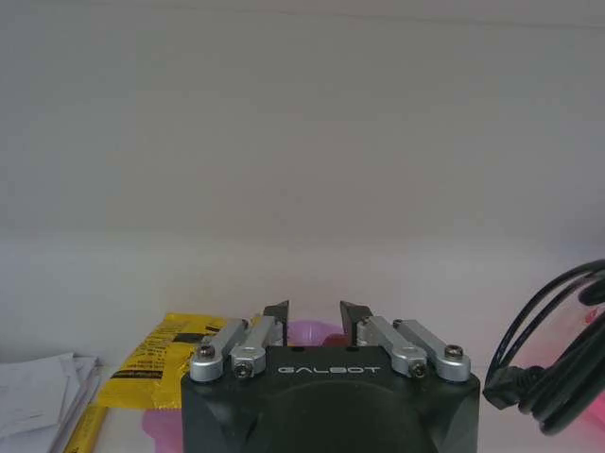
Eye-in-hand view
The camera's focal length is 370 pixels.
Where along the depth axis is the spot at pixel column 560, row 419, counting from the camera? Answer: 0.111 m.
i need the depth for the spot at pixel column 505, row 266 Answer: 0.434 m.
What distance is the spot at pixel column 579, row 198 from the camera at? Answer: 0.420 m.
